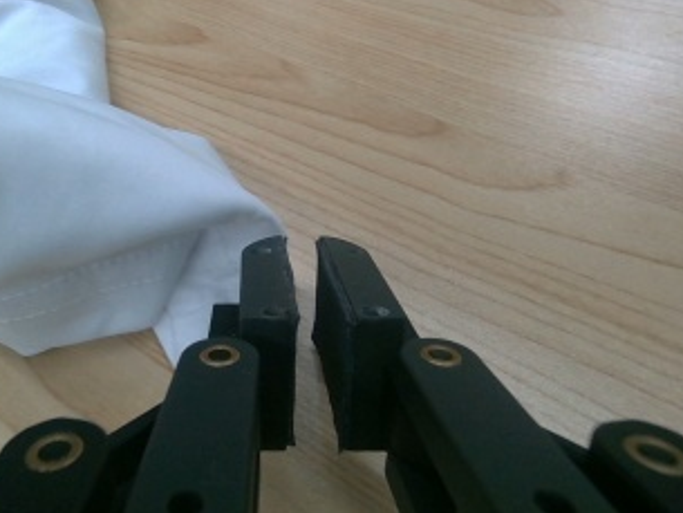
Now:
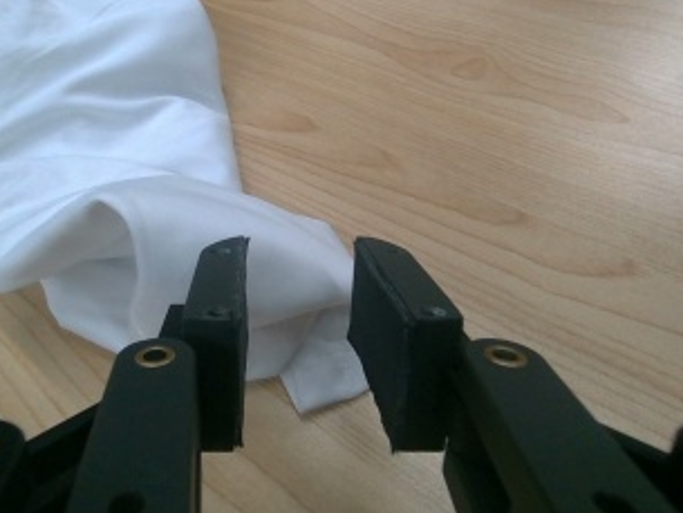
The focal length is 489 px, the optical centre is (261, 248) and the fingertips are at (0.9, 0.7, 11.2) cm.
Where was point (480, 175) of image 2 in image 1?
[393, 82]
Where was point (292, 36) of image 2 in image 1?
out of view
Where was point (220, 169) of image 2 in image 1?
[81, 80]
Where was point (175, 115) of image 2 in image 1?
[26, 21]
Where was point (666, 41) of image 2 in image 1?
out of view
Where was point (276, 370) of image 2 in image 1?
[147, 321]
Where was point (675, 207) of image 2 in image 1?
[613, 106]
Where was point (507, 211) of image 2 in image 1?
[423, 121]
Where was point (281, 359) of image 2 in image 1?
[154, 305]
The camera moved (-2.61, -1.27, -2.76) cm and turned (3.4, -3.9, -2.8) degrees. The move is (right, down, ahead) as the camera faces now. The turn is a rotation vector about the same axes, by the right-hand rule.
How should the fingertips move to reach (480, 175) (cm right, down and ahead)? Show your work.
In image 1: (393, 82)
Lens distortion: small
Corrected for the turn = (393, 82) rotated by (-3.4, 3.9, 2.8) degrees = (434, 118)
Parallax in y = 118 - 175 = -57 px
Pixels from centre = 118 - 248 = -130 px
Depth = (focal length · move down - pixels from centre · move ahead) / parallax = (489 · (-1.27) - (-130) · (-2.76)) / (-57) = (-621.03 - 358.8) / (-57) = -979.83 / (-57) = 17.2 cm
Right of the camera = (x - centre x) · depth / focal length = (480 - 261) · 17.2 / 489 = 7.7 cm
Down from the camera = (y - centre y) · depth / focal length = (175 - 248) · 17.2 / 489 = -2.6 cm
From the fingertips = (right, down, depth) - fingertips = (7.7, -2.6, 17.2) - (0.9, 0.7, 11.2) = (6.8, -3.3, 6.0) cm
Between the fingers? no
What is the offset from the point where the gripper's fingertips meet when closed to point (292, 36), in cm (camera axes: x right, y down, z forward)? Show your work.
In image 1: out of view, so can't triangulate
Depth ≈ 22.6 cm
Right of the camera = (x - centre x) · depth / focal length = (292 - 261) · 22.6 / 489 = 1.4 cm
Down from the camera = (y - centre y) · depth / focal length = (36 - 248) · 22.6 / 489 = -9.8 cm
From the fingertips = (right, down, depth) - fingertips = (1.4, -9.8, 22.6) - (0.9, 0.7, 11.2) = (0.5, -10.5, 11.4) cm
Between the fingers? no
